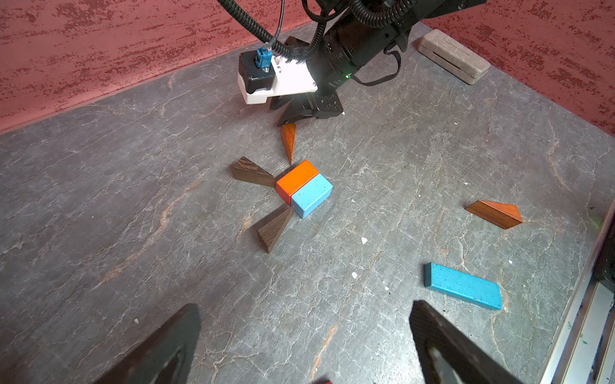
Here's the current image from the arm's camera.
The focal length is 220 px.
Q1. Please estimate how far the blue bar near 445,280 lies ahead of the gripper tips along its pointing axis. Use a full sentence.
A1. The forward offset of the blue bar near 445,280 from the gripper's fingertips along the gripper's axis is 137 millimetres.

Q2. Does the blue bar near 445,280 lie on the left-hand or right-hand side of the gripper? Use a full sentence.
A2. In the photo, the blue bar near 445,280 is found to the right of the gripper.

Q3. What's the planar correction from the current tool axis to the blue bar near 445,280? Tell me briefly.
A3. Move the gripper 181 millimetres right and 136 millimetres down.

